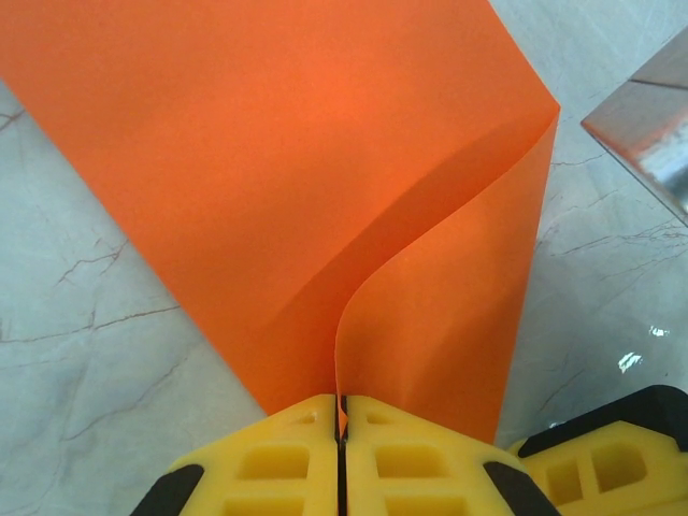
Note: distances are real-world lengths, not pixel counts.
From the spot at pixel (289, 280) to the spot at pixel (184, 453) it is 4 centimetres.
The camera is separated from the spot at pixel (224, 103) by 8 centimetres.
Straight-line distance, the spot at pixel (224, 103) to the spot at pixel (128, 258): 4 centimetres.
The range from the camera to the spot at pixel (433, 362) is 10 centimetres.
The photo places the spot at pixel (633, 352) at a depth of 12 centimetres.
From the viewpoint of this photo, the spot at pixel (246, 433) is 7 centimetres away.
The camera depth at the spot at pixel (128, 258) is 8 centimetres.
The distance from the camera to the spot at pixel (289, 280) is 9 centimetres.
